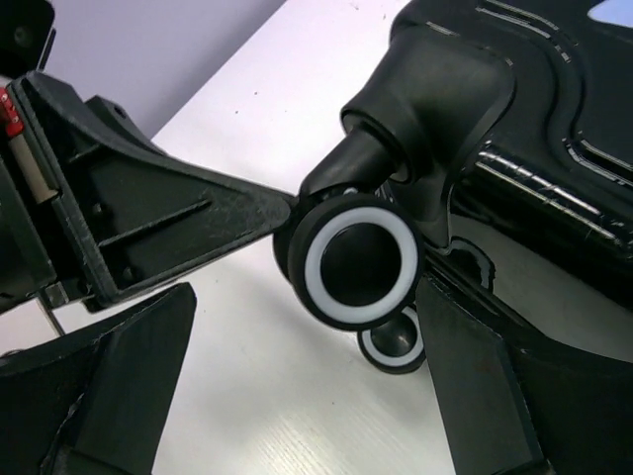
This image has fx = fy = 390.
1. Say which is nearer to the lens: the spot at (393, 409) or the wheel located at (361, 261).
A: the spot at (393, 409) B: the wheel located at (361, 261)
B
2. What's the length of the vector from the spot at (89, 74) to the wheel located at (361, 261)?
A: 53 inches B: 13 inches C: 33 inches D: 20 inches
D
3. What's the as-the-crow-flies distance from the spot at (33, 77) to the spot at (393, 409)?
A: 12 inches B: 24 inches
A
